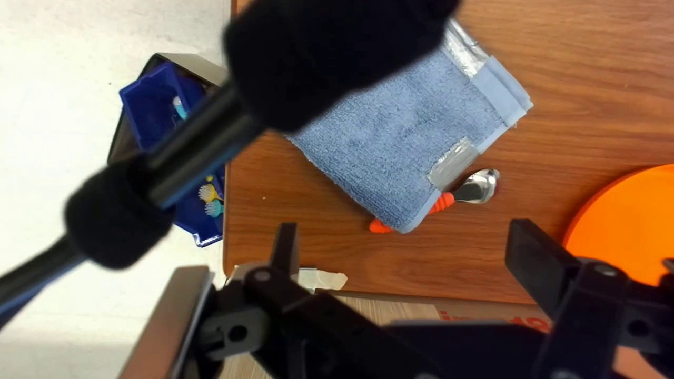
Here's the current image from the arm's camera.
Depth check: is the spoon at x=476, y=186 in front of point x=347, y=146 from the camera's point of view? nope
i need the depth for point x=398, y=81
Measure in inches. 11.8
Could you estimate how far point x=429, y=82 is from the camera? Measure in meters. 0.306
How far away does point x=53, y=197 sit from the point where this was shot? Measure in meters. 1.238
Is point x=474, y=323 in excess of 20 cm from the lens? nope
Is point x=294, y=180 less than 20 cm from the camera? nope
